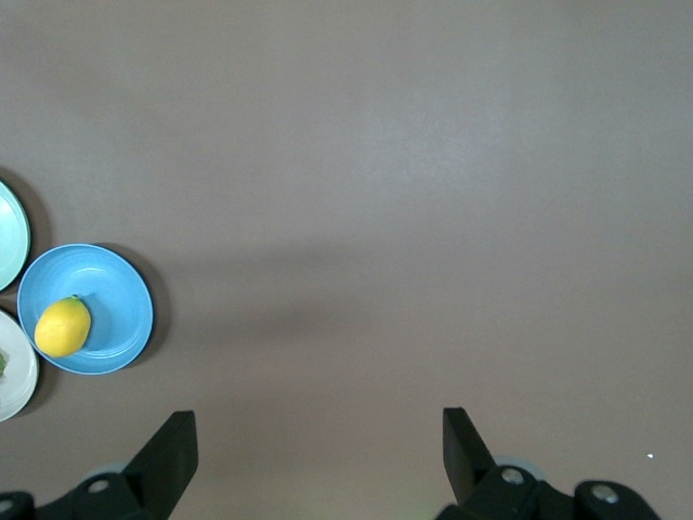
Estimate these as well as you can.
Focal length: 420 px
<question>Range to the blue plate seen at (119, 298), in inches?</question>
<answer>24.6 inches.</answer>
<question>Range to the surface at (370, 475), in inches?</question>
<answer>26.5 inches.</answer>
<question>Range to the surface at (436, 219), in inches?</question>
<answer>23.9 inches.</answer>
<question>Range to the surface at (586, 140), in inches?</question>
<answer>23.0 inches.</answer>
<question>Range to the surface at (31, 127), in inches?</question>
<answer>23.4 inches.</answer>
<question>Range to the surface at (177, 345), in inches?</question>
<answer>25.4 inches.</answer>
